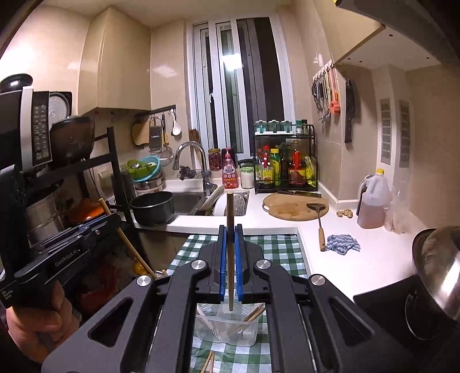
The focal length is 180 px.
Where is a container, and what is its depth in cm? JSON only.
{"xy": [214, 157], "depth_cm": 127.6}
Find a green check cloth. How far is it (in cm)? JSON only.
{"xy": [281, 249], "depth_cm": 64.0}
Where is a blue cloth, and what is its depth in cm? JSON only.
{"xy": [339, 244], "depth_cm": 49.4}
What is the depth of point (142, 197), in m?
0.870
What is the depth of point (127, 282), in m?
0.810
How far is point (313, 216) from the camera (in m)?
0.725
